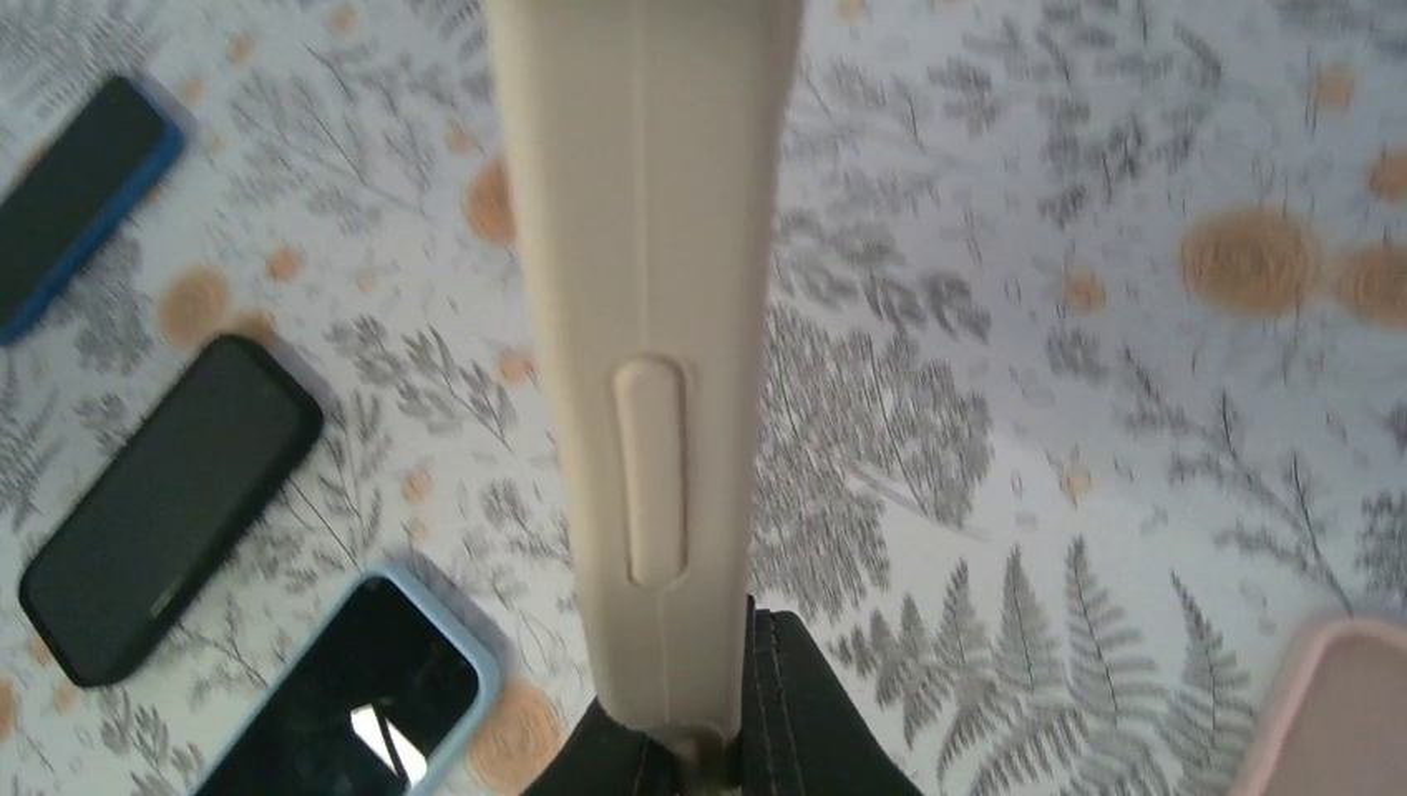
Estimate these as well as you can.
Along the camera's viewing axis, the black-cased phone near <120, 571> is 30 cm out.
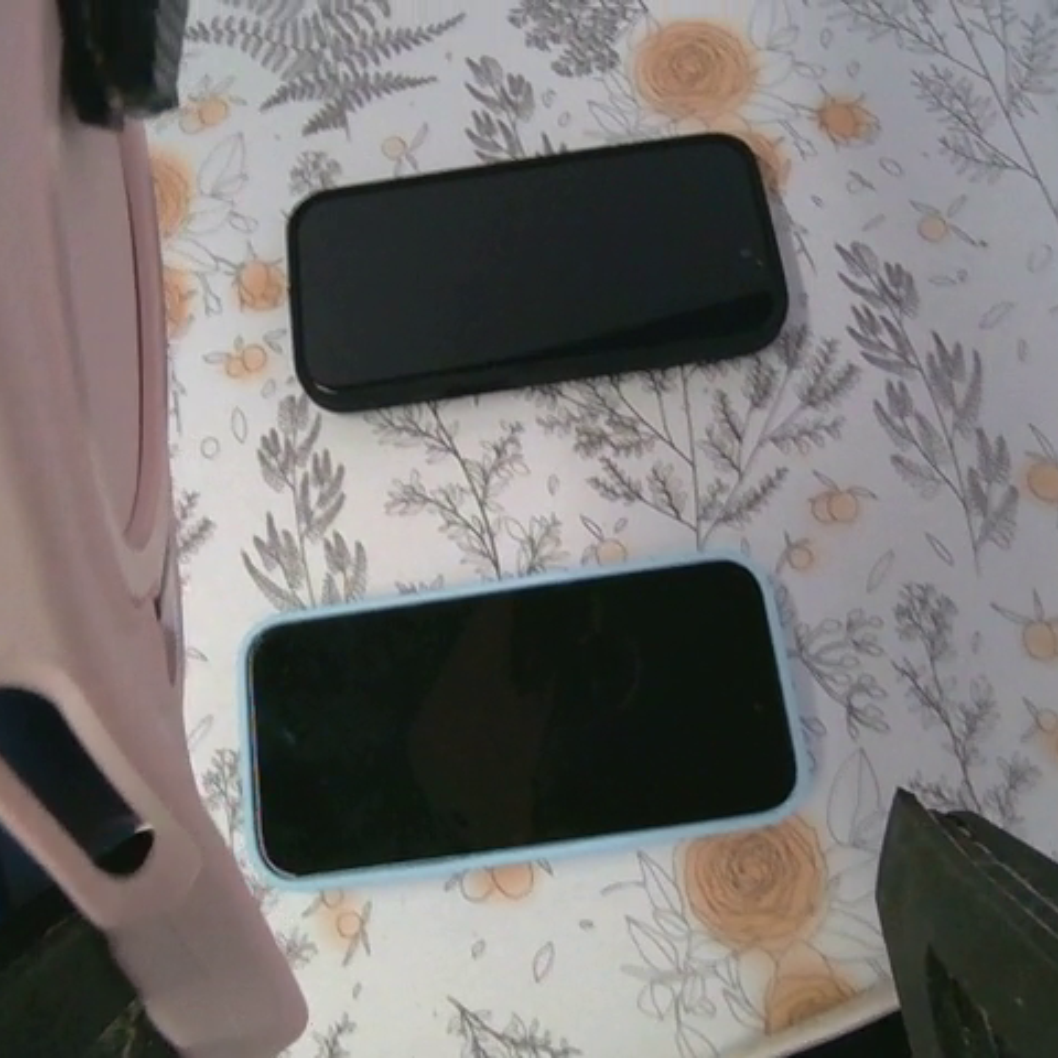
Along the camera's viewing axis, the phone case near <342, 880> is 25 cm out.
